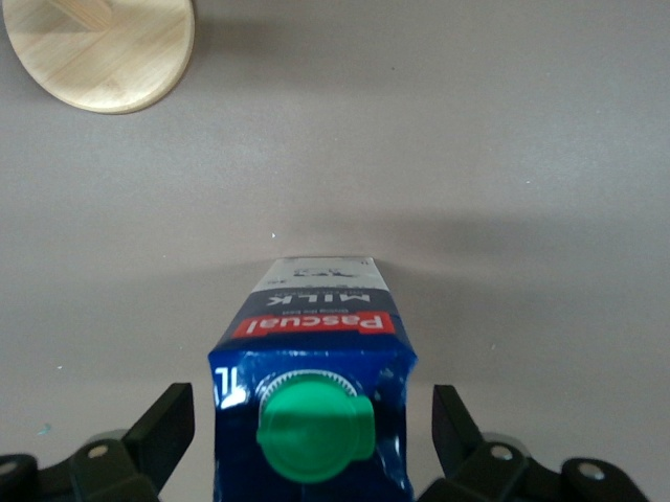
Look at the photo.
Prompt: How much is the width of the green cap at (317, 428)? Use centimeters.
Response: 3.5 centimetres

